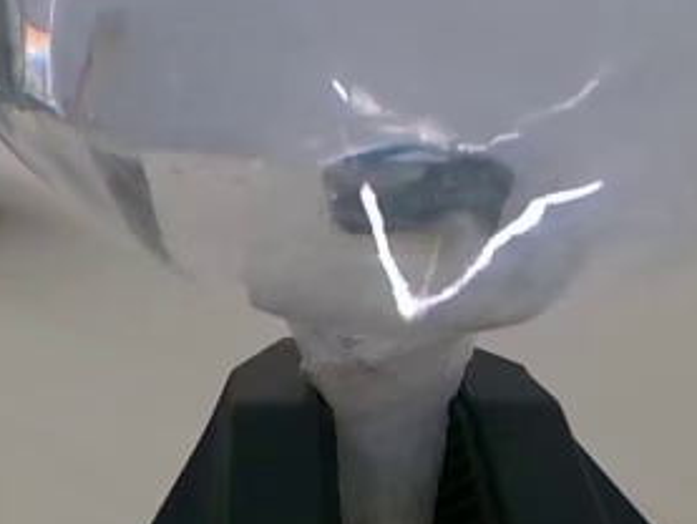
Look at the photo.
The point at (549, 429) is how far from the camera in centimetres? 8 cm.
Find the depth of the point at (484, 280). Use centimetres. 7 cm.
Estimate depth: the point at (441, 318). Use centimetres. 7 cm.
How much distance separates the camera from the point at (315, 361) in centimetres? 8 cm.
